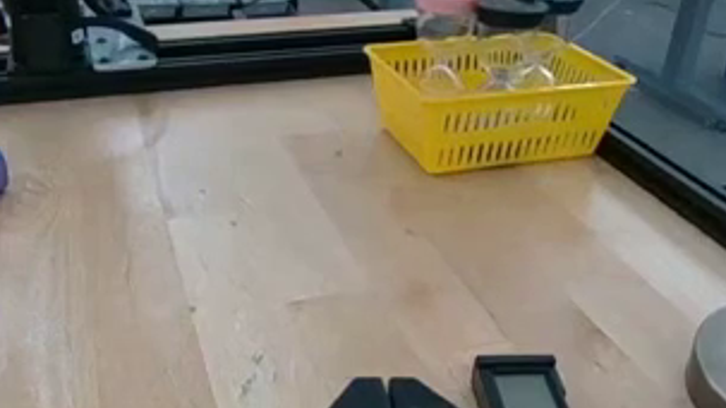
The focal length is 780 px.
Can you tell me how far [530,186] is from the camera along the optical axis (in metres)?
0.51

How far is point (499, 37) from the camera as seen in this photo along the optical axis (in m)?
0.56

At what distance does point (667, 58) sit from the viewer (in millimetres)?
3067

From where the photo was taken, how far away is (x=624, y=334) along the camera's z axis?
0.38 metres

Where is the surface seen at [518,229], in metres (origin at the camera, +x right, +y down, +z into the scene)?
(0.090, 0.016, 0.461)

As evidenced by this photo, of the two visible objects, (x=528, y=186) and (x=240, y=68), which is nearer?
(x=528, y=186)

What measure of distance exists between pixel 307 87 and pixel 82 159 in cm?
20.9

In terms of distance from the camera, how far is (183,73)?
0.63 metres

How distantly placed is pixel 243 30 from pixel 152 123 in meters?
0.19

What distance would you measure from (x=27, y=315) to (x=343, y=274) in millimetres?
160

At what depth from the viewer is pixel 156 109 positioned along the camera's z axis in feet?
1.97

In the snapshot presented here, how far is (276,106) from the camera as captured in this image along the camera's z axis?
61.2cm

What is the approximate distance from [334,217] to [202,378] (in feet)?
0.52

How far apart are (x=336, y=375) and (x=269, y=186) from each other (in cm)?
18.7

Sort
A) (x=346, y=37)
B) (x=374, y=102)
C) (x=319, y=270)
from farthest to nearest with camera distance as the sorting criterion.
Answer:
(x=346, y=37) > (x=374, y=102) > (x=319, y=270)

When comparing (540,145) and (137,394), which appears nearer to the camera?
(137,394)

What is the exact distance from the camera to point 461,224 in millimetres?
464

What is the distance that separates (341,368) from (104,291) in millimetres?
132

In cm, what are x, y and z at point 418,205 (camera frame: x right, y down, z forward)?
(3.3, 0.2, 48.2)

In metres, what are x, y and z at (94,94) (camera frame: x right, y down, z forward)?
(-0.215, -0.087, 0.615)

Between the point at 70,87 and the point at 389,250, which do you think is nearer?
the point at 389,250

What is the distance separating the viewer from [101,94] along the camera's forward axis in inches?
24.32

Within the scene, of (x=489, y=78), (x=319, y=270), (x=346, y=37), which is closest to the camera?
(x=319, y=270)
